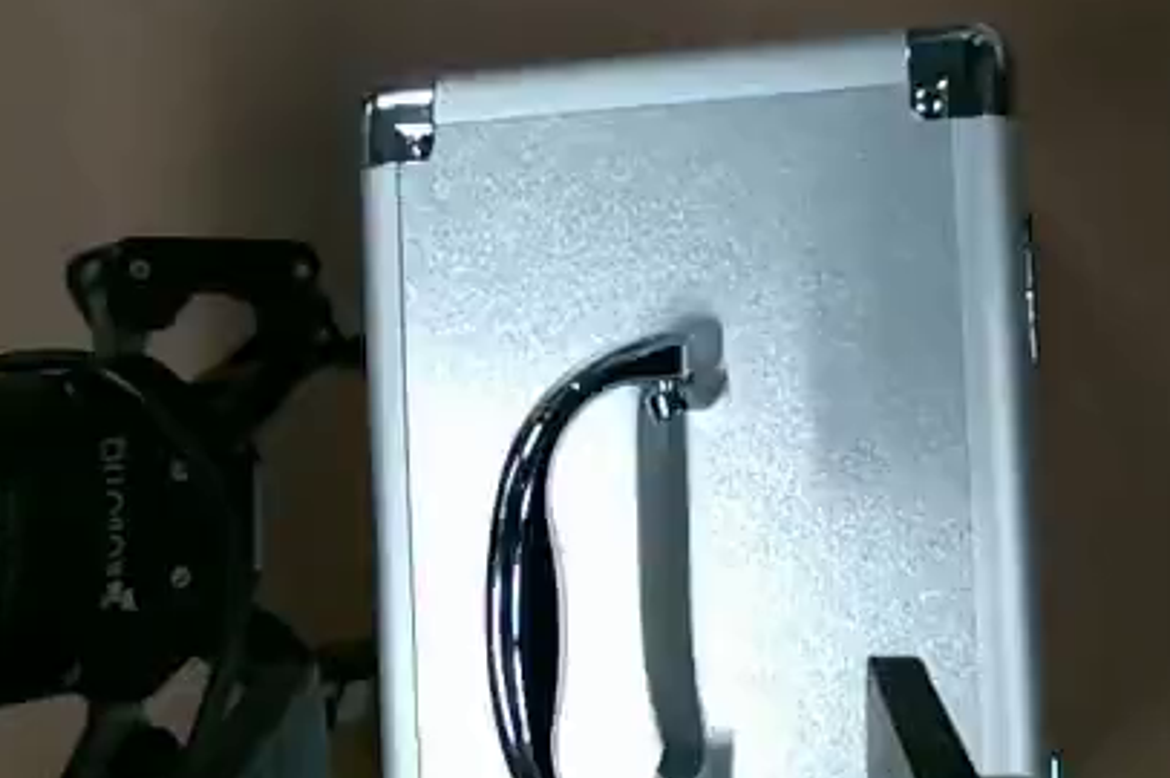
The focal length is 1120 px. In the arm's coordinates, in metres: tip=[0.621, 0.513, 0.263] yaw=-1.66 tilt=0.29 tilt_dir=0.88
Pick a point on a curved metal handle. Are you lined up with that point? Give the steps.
Curved metal handle: at (670, 367)
Spot straight below the gripper: (733, 555)
Gap right in the picture: about -0.012 m
Gap up in the picture: about 0.042 m
Picture right, in the arm's axes = (cos(yaw), sin(yaw)) = (cos(-1.66), sin(-1.66)) = (-0.089, -0.996)
Picture up, in the arm's axes = (-sin(yaw), cos(yaw)) = (0.996, -0.089)
Move = gap right * picture right + gap up * picture up = -0.012 * (-0.089, -0.996) + 0.042 * (0.996, -0.089) = (0.043, 0.008) m
Goal = tip + move = (0.621, 0.513) + (0.043, 0.008) = (0.664, 0.521) m
Length of the move = sqrt(0.043^2 + 0.008^2) = 0.044 m
Lined up (within 0.02 m)? 0.044 >= 0.02, so no
